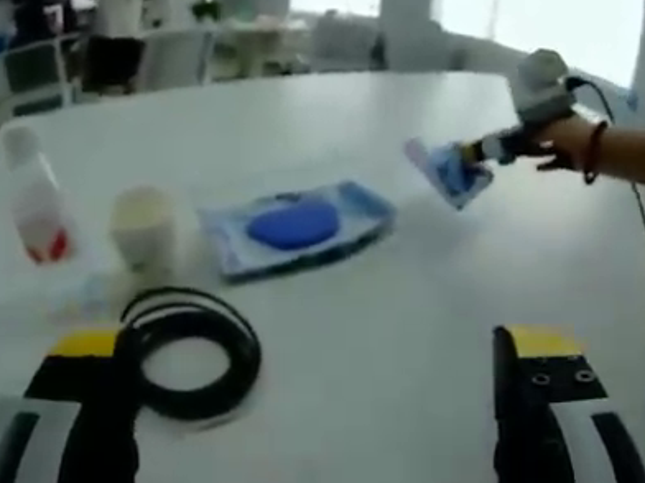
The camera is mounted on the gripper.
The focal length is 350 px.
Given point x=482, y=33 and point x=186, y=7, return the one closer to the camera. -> point x=482, y=33
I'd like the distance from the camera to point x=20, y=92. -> 54.4 in
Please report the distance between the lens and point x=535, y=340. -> 3.7 in
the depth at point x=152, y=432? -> 7.7 in
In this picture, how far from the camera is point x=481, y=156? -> 15.1 in
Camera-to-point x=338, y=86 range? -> 39.2 in
